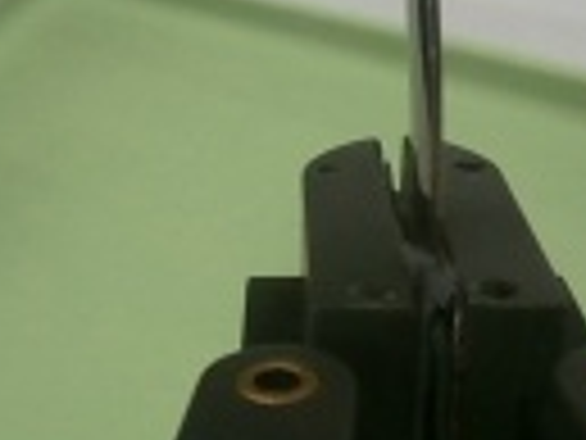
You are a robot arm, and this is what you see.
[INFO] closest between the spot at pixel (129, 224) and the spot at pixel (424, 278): the spot at pixel (424, 278)
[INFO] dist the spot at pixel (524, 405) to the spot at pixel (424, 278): 14 mm
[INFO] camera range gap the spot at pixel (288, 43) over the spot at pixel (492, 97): 49 mm
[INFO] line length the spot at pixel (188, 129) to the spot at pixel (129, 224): 35 mm
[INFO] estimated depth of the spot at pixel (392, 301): 82 mm
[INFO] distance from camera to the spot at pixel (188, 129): 309 mm
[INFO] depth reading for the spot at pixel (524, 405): 80 mm
